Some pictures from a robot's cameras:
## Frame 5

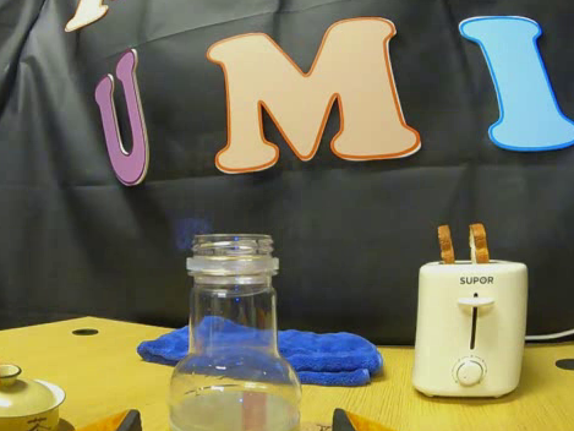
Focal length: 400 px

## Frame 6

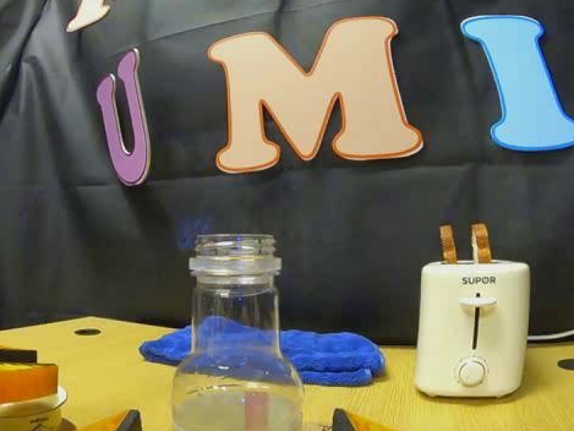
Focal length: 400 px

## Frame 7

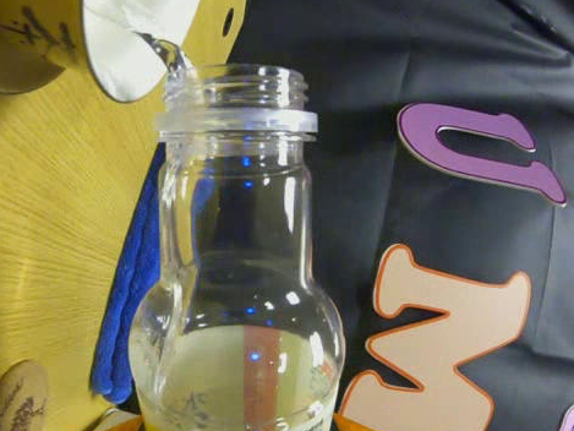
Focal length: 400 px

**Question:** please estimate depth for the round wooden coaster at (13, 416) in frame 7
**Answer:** Around 14.7 cm.

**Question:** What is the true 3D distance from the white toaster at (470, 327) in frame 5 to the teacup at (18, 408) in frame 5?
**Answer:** Around 41.3 cm.

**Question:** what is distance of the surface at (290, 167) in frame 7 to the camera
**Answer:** Around 8.9 cm.

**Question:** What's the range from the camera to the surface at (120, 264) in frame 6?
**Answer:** Around 79.9 cm.

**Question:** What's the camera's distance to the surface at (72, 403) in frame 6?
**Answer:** Around 32.3 cm.

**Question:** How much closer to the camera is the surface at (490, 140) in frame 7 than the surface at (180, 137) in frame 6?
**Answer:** 11.0 cm.

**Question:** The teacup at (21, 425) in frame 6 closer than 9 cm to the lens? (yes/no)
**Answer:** No.

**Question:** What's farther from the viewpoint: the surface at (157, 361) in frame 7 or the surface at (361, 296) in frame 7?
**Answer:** The surface at (361, 296) in frame 7.

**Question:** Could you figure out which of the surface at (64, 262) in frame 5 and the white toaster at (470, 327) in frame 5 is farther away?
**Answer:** The surface at (64, 262) in frame 5.

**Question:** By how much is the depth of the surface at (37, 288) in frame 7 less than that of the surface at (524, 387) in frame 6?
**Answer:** 15.5 cm.

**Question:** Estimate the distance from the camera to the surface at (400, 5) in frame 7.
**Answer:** Around 71.4 cm.

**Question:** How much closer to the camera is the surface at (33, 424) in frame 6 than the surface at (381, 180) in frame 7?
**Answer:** 44.0 cm.

